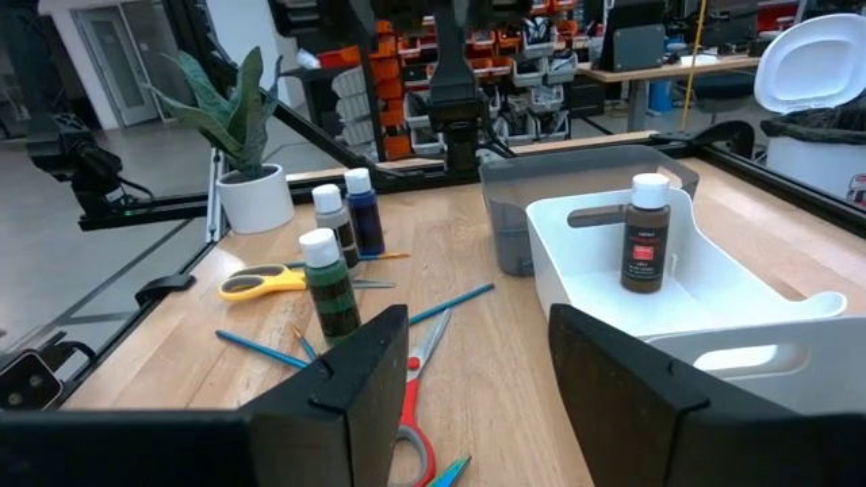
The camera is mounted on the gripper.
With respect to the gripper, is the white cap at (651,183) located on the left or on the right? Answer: right
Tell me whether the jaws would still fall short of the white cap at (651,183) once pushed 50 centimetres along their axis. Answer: no
